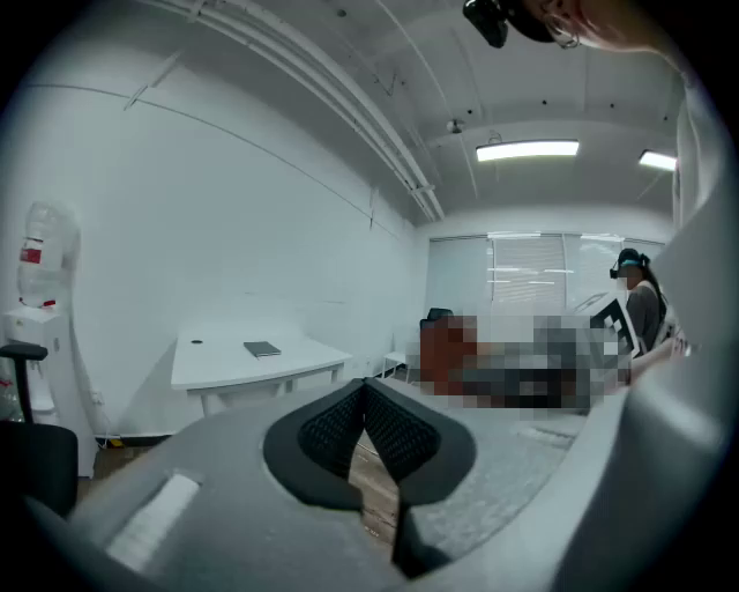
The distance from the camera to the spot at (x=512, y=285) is 2.31m.
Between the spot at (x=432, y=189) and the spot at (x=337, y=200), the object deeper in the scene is the spot at (x=432, y=189).
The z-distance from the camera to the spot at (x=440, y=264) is 2.96m.
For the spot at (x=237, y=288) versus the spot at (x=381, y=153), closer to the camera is the spot at (x=237, y=288).
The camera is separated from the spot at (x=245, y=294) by 1.03m.
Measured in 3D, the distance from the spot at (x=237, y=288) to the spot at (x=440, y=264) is 2.95m.
